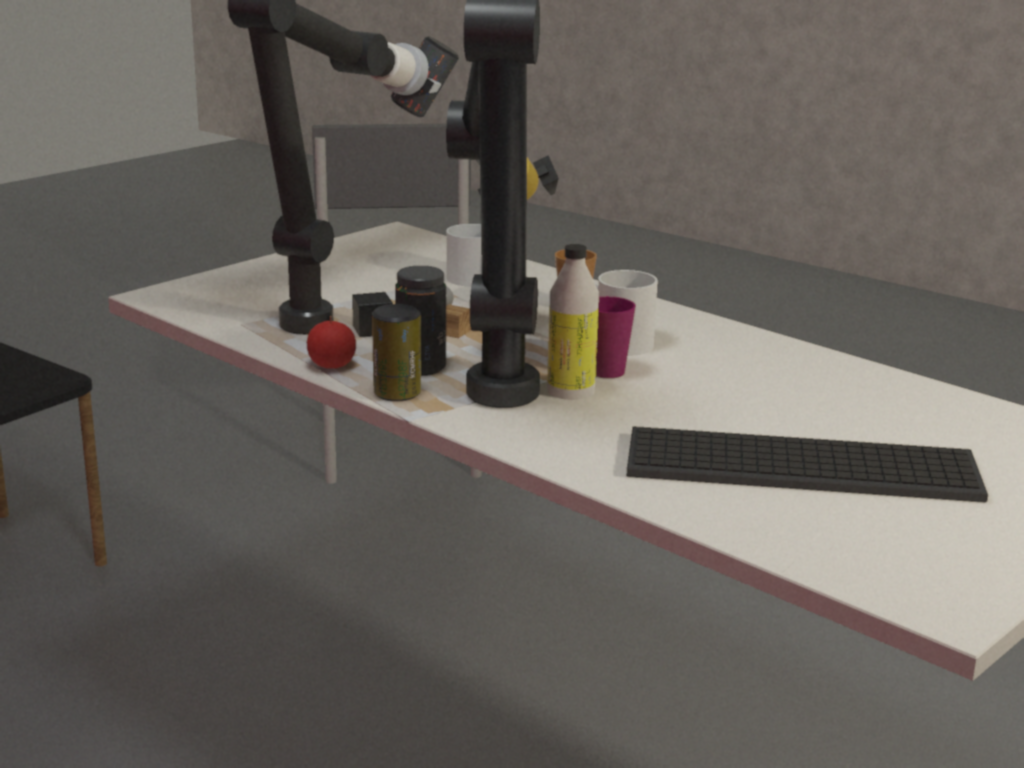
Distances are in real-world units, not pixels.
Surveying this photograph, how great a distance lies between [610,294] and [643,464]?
42.8cm

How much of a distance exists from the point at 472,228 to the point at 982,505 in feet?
3.553

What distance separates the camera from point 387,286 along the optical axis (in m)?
2.494

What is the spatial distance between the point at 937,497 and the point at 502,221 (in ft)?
2.109

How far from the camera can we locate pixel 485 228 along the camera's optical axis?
193.1 cm

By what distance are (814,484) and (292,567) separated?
188.0 centimetres

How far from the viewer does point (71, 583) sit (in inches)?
131.74

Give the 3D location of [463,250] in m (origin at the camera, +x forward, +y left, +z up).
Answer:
(2.479, 0.081, 0.224)

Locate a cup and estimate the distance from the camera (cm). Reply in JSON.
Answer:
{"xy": [613, 335], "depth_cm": 209.2}

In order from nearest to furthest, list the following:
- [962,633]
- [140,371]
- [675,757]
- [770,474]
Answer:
[962,633], [770,474], [675,757], [140,371]

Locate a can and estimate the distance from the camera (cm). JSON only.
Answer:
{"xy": [396, 352], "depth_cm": 200.1}

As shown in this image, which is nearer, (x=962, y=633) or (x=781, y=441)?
(x=962, y=633)

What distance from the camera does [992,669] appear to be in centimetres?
308.5

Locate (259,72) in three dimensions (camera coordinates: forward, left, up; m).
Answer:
(2.086, 0.356, 0.440)

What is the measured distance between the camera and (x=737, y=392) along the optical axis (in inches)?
82.17

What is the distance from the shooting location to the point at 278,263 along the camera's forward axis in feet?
8.534

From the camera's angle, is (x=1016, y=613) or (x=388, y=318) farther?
(x=388, y=318)

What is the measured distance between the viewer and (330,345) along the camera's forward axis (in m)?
2.102

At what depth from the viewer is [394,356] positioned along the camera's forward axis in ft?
6.570
